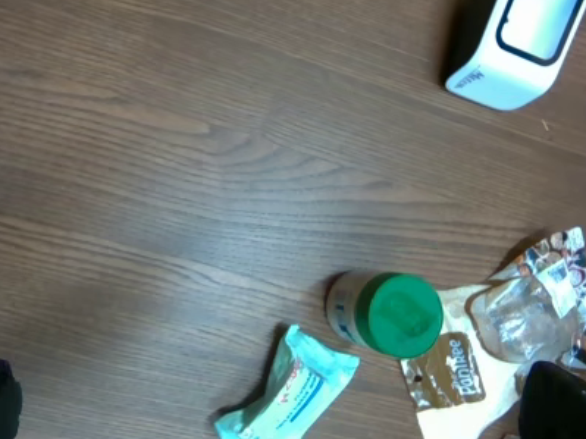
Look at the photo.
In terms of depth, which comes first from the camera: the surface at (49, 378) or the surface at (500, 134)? surface at (49, 378)
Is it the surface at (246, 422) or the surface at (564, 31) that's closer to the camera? surface at (246, 422)
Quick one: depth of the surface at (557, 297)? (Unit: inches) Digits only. 19.2
